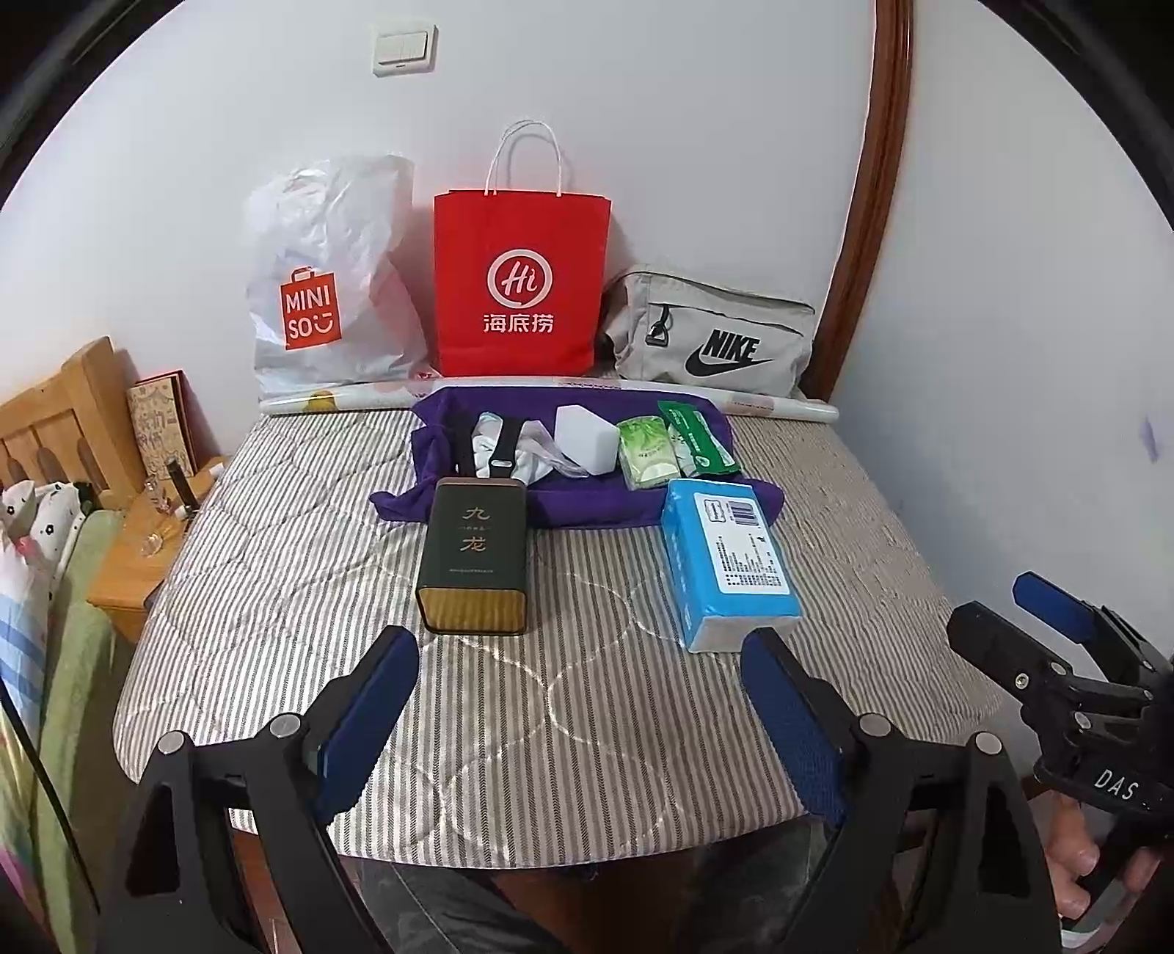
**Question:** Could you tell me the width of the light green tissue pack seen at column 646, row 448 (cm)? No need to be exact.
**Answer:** 6 cm

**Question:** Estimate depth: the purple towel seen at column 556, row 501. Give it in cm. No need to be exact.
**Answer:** 42 cm

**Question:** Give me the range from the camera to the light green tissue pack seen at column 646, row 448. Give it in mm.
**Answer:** 459 mm

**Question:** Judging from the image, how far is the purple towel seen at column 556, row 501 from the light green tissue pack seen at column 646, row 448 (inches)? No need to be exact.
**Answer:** 4 in

